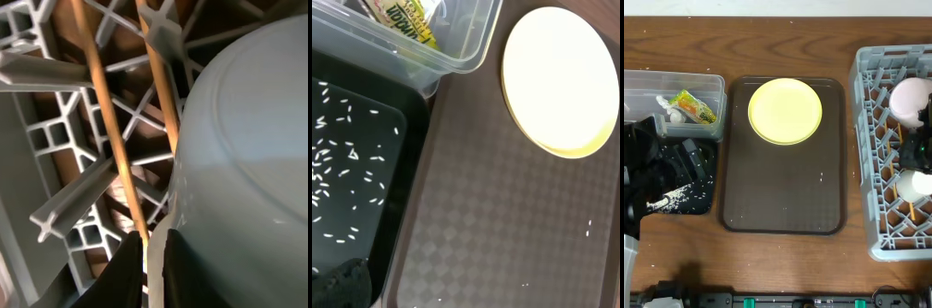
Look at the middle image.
Work out how far the gripper fingertips are from the brown tray seen at x=512, y=230.
=> 0.247 meters.
